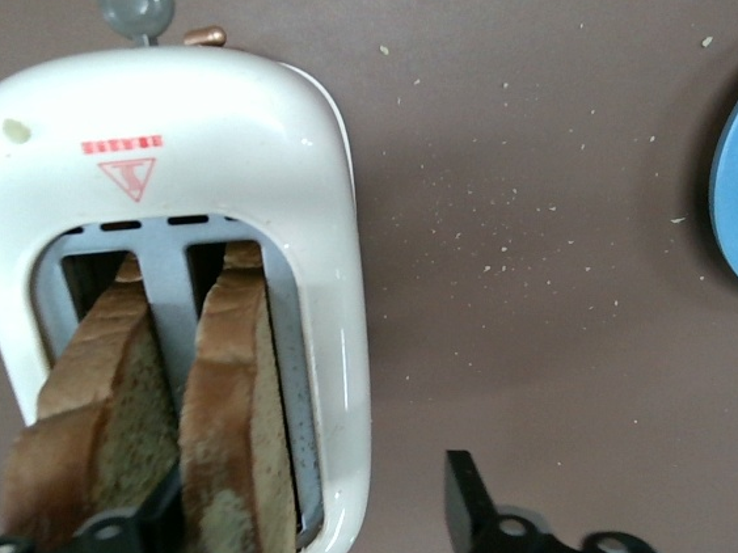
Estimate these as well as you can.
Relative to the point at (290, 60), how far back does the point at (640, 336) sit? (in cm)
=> 8.1
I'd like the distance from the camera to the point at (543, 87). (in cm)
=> 31.2
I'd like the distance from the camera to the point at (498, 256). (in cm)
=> 34.7
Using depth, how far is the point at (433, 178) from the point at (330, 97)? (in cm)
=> 8.1
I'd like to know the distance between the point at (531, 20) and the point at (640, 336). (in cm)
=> 23.5
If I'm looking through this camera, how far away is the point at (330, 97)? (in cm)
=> 30.3
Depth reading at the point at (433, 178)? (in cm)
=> 32.6
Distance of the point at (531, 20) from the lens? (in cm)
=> 29.9
